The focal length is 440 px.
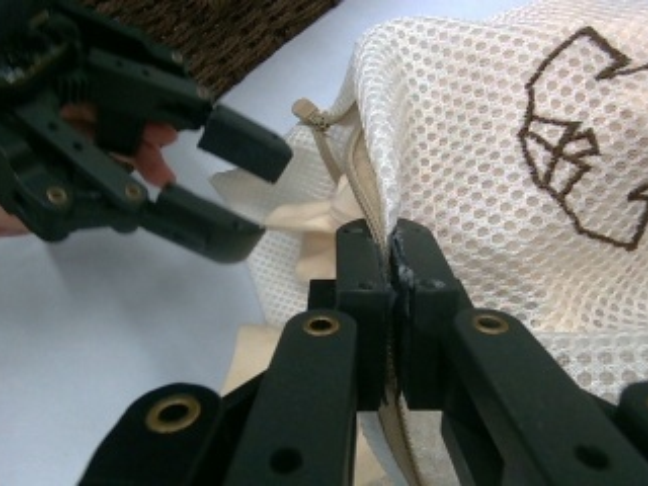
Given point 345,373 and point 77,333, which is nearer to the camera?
point 345,373

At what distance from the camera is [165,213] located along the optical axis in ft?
0.541

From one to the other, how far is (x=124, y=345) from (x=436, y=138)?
0.206 meters

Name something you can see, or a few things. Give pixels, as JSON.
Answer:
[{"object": "mesh bag", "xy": [574, 264]}]

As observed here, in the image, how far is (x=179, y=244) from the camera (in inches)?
6.76

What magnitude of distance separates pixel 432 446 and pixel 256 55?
30.9 centimetres

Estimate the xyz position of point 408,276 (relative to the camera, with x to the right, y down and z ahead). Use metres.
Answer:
(0.016, 0.006, 0.083)

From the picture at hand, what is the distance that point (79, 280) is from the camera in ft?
0.951

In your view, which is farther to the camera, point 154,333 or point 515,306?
point 154,333

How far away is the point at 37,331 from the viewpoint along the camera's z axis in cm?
28.1

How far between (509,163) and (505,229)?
0.024 meters

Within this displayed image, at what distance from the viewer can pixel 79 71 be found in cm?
17.4

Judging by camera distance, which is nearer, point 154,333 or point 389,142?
point 389,142

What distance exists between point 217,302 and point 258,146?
0.094 metres

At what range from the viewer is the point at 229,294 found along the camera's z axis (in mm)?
249

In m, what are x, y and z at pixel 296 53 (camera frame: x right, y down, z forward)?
(-0.020, -0.144, 0.336)

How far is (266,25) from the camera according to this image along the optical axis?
323 millimetres

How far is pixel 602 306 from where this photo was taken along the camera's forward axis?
6.00 inches
